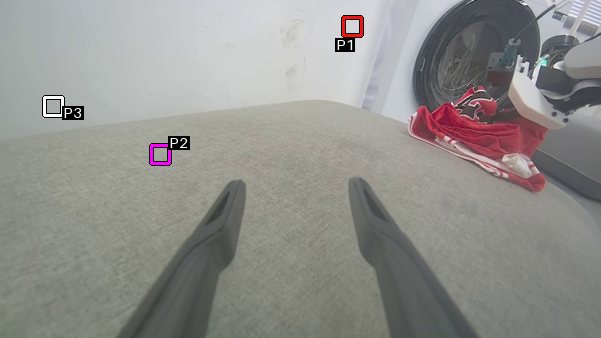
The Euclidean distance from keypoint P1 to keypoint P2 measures 80.1 cm.
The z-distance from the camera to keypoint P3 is 36.8 cm.
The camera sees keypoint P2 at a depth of 20.7 cm.
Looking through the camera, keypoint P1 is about 81.6 cm away.
